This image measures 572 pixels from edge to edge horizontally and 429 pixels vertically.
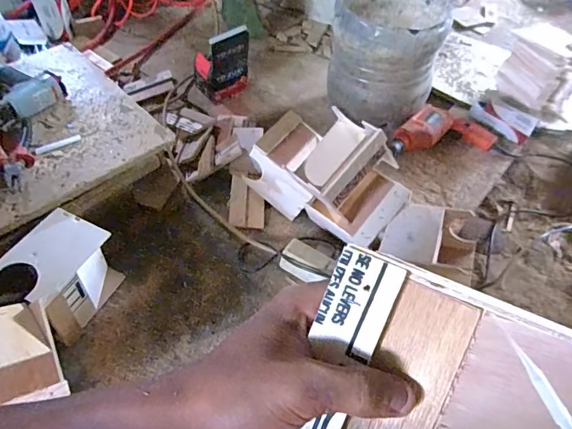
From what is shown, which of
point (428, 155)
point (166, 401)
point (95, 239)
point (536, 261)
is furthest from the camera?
point (428, 155)

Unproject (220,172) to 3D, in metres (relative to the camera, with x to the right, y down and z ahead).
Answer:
(-0.141, -0.090, 0.931)

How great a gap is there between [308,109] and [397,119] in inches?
9.32

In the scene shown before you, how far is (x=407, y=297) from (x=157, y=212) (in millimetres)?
751

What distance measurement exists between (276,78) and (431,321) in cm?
107.8

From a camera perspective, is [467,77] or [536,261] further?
[467,77]

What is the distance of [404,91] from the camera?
964mm

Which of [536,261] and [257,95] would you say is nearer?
[536,261]

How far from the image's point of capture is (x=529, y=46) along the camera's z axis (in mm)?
1099

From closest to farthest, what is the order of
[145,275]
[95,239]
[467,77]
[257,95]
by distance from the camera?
[95,239], [145,275], [257,95], [467,77]

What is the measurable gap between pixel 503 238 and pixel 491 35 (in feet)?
2.746

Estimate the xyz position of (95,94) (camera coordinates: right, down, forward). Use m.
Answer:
(-0.382, -0.241, 0.860)

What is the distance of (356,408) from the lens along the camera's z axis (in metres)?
0.195

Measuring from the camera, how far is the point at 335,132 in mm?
790

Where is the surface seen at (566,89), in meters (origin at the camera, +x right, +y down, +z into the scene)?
(0.704, -0.314, 1.131)

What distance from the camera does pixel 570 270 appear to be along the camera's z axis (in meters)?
0.893

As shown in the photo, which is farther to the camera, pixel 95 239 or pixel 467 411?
pixel 95 239

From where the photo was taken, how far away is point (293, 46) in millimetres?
1321

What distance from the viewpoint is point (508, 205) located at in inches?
39.55

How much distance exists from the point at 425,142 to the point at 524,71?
33.6 cm

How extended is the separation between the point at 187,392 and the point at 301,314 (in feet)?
0.221

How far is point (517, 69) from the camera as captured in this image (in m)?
1.121

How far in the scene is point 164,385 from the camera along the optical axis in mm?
207
